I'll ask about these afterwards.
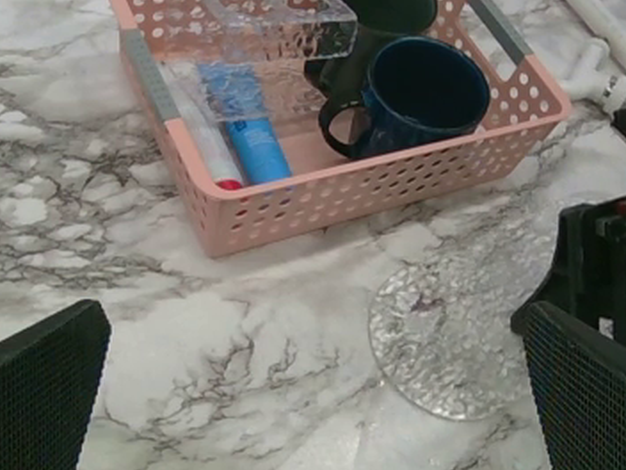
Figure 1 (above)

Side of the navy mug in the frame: right.
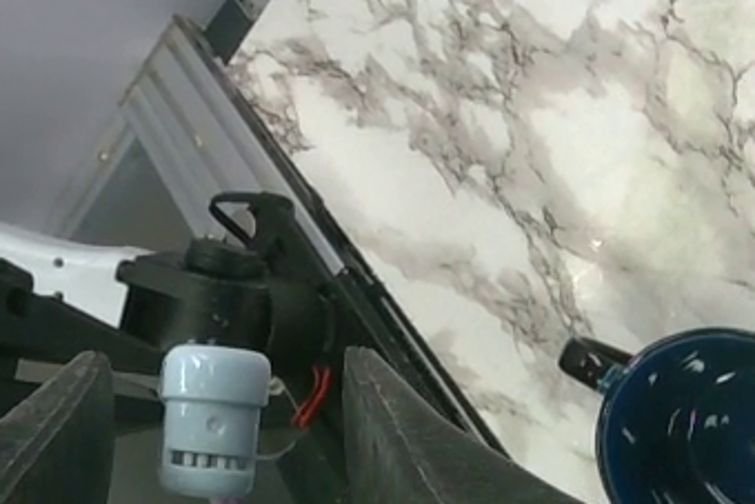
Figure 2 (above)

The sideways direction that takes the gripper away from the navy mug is left.
